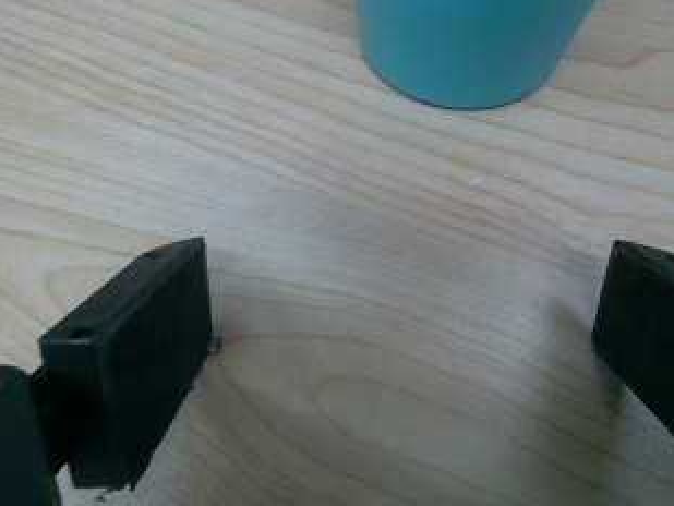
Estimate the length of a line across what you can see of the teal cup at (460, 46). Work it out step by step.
Physical span ≈ 5.3 cm
Opposite edges: (360, 46), (568, 46)
Span in the image = 568 - 360 = 208 px
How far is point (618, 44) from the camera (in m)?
0.141
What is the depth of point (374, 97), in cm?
13.2
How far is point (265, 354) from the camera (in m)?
0.099
